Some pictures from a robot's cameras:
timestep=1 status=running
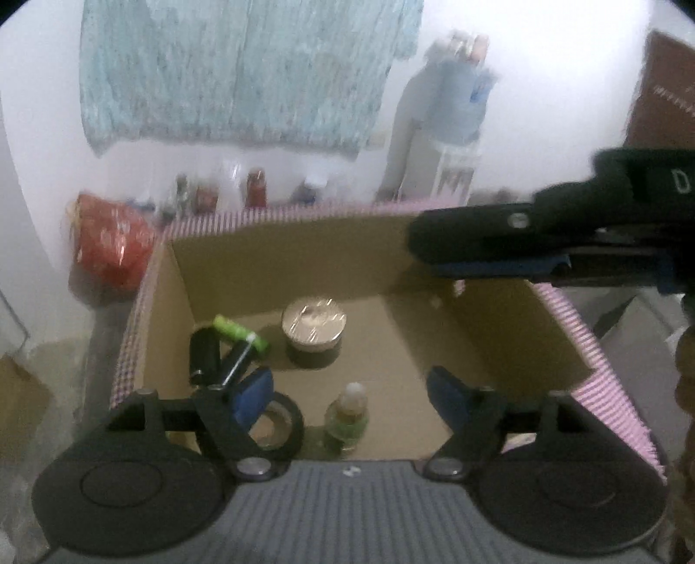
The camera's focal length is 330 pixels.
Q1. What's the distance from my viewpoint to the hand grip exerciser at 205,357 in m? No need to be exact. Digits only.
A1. 0.3

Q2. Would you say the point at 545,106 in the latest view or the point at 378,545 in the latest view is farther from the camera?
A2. point at 545,106 in the latest view

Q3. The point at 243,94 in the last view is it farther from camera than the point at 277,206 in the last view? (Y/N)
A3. N

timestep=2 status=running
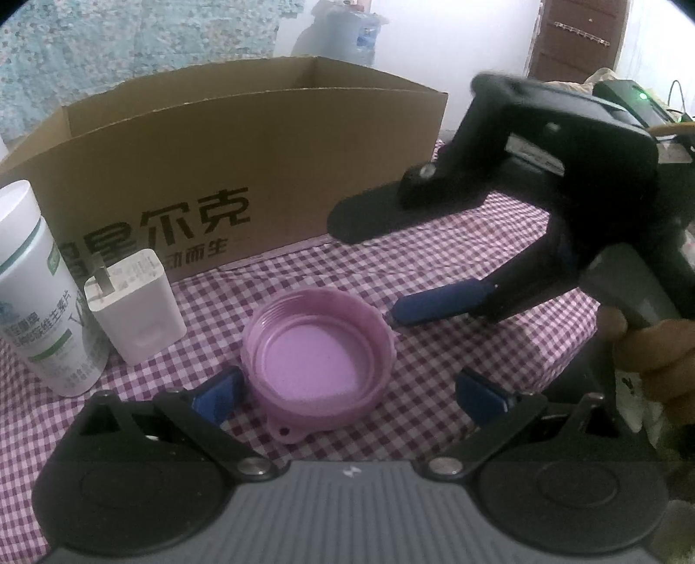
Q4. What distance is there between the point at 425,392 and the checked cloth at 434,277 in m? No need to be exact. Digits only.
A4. 0.1

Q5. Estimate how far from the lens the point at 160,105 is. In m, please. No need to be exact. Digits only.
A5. 0.3

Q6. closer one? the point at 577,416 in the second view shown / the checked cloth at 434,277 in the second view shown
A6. point at 577,416 in the second view shown

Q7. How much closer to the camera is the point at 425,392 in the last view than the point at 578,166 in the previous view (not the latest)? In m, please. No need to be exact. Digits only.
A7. 1.8

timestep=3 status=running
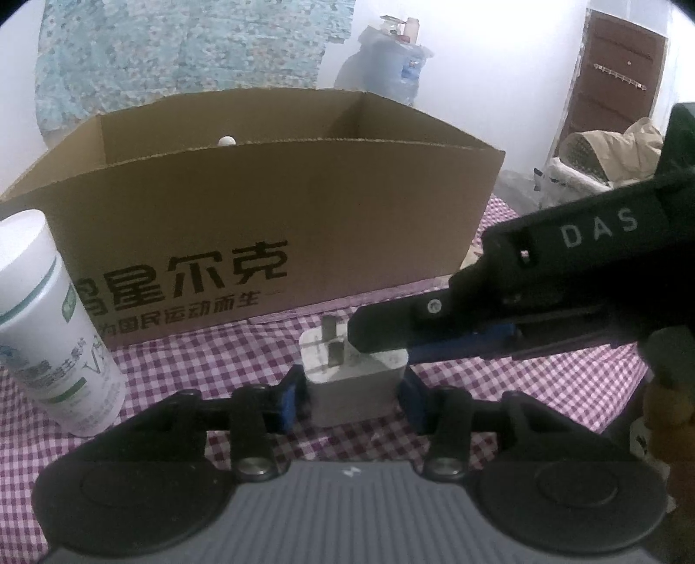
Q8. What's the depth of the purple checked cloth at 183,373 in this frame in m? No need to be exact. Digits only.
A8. 0.2

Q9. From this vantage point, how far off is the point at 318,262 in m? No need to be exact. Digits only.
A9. 0.2

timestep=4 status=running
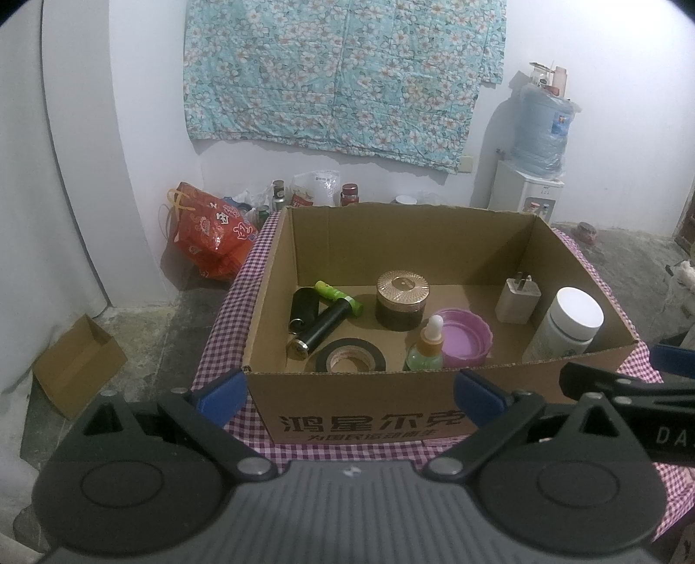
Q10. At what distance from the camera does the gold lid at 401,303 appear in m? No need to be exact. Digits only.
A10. 0.4

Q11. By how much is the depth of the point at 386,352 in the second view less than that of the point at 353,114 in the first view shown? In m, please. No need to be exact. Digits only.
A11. 1.1

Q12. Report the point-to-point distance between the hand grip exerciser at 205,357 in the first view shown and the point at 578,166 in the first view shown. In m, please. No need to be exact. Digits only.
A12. 2.8

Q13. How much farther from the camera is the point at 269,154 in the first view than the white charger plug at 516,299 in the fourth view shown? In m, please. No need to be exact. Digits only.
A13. 0.9

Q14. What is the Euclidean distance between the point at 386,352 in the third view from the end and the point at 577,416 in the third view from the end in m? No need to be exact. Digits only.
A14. 0.1

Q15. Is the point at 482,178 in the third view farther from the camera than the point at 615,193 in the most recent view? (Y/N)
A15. N

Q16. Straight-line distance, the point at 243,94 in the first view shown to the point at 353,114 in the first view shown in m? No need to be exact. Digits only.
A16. 0.5

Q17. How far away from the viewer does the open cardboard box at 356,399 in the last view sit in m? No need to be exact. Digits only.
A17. 0.2

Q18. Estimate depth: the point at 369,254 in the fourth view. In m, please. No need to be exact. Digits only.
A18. 0.4

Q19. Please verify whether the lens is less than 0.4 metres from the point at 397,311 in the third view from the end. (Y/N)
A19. Y

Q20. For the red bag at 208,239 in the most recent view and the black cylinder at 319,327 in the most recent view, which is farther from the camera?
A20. red bag

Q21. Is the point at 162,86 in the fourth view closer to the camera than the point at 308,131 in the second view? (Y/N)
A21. N

